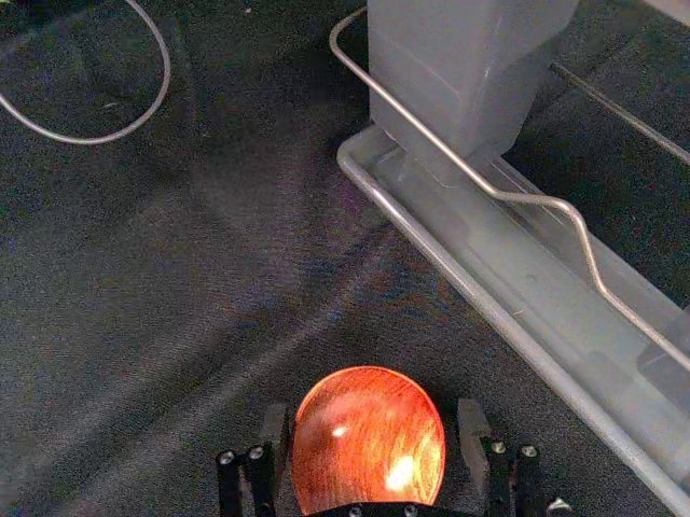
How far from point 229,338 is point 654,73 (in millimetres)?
298

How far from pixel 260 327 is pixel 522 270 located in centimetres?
13.2

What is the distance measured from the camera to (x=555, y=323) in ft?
0.65

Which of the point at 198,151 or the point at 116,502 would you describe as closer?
the point at 116,502

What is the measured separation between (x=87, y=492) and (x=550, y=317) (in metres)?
0.23

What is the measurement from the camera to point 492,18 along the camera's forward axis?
0.12 metres

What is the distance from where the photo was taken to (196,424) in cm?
19.7

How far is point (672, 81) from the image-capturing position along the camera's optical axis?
0.26 meters

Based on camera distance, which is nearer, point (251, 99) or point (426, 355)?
point (426, 355)

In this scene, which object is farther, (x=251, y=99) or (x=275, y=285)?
(x=251, y=99)

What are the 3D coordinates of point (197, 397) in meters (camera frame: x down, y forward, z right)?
(0.066, 0.201, -0.070)

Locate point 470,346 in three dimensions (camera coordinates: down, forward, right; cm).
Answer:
(4.1, 20.0, 6.0)

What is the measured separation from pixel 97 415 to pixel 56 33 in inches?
10.17

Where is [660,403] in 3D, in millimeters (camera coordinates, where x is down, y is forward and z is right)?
(62, 182, 137)

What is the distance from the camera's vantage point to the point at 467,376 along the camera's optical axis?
0.20 meters

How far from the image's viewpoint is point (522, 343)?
195 mm

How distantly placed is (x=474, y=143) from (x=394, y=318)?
88 millimetres

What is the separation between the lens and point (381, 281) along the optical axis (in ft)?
0.70

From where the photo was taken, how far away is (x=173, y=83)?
26.6 cm

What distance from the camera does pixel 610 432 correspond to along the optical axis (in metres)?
0.18

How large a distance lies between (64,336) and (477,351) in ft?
0.68
